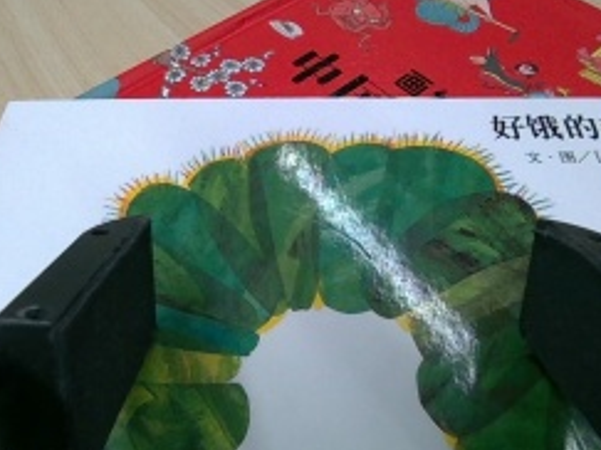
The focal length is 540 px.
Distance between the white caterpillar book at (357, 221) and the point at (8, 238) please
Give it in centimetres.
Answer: 8
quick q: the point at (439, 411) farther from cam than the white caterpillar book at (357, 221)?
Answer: nope
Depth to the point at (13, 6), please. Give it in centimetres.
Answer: 20
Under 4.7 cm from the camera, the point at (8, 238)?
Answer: nope
